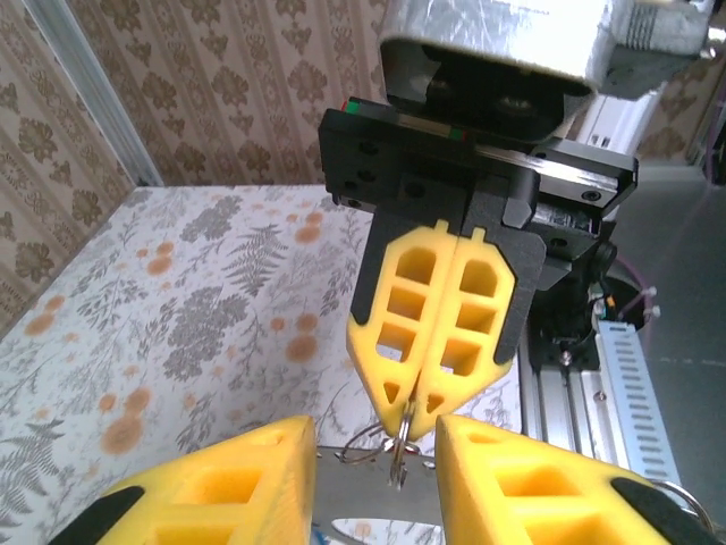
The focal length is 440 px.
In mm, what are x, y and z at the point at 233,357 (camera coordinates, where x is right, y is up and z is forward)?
(-167, -105, 551)

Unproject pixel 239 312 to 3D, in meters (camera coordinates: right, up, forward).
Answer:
(-0.173, -0.054, 0.602)

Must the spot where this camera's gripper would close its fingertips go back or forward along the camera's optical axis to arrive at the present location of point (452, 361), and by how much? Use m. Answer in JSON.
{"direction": "forward", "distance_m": 0.048}

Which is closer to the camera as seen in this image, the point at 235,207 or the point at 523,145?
the point at 523,145

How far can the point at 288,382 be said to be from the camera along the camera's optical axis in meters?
0.515

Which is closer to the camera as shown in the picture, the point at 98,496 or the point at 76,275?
the point at 98,496

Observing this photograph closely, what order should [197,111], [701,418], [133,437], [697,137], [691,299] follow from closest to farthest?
[701,418] < [133,437] < [691,299] < [697,137] < [197,111]

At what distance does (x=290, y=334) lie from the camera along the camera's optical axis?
0.564 meters

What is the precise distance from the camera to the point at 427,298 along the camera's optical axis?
130 mm

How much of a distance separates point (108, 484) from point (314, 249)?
387mm

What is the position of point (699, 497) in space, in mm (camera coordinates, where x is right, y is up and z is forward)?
(288, -195, 380)

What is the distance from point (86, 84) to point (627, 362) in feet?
3.092

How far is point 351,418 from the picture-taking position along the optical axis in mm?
473

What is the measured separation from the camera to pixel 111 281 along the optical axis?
2.247 feet

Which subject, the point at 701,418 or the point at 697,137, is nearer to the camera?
the point at 701,418

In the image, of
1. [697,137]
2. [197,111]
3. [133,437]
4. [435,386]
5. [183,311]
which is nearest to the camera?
[435,386]

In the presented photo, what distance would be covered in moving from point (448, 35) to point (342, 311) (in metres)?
0.510

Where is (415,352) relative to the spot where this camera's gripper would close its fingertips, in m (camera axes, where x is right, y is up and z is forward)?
(0.013, 0.011, 0.036)

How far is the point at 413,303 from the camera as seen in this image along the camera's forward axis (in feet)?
0.442

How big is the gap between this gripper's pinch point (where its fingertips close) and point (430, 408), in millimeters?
42

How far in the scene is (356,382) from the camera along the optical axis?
0.503 m

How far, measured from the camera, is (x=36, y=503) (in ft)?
1.481

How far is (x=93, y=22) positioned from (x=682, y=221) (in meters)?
0.959

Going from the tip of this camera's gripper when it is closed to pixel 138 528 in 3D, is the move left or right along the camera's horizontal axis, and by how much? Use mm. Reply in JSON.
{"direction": "left", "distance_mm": 30}

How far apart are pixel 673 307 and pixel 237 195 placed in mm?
688

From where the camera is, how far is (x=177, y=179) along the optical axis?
937 mm

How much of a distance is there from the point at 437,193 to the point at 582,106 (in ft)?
0.161
